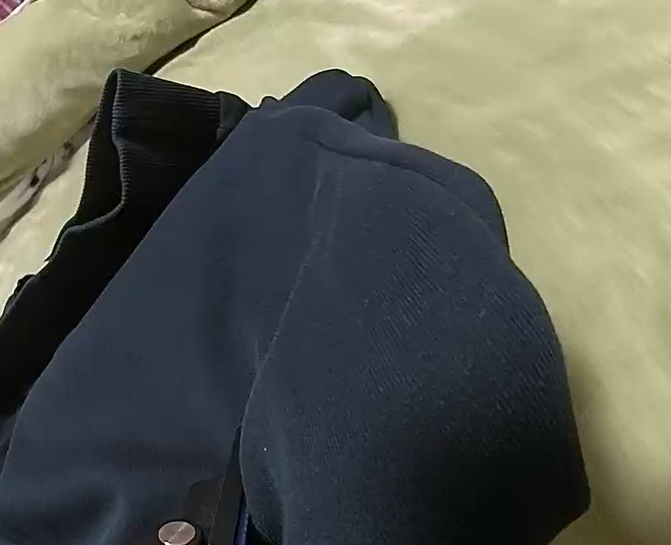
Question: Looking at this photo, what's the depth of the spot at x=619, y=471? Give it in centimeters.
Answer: 10 cm.

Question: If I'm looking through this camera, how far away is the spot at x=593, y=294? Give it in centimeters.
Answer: 14 cm.

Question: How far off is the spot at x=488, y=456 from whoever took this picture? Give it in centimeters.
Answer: 6 cm.

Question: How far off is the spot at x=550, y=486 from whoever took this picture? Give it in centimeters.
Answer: 6 cm.

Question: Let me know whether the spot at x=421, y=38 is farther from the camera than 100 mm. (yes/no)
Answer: Yes.

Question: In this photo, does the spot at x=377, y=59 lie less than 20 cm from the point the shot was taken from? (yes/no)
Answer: No.

